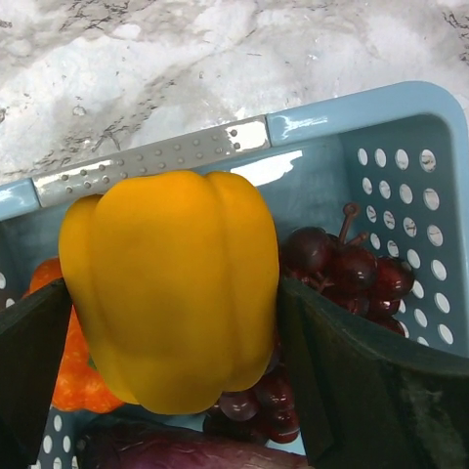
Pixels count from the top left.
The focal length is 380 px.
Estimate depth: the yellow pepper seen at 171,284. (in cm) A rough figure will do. About 11 centimeters.
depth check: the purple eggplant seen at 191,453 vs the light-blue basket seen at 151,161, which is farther The purple eggplant.
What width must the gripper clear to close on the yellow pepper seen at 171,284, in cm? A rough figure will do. About 7 centimeters.
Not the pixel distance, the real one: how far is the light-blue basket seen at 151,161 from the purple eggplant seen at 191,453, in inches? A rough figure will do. About 5 inches.
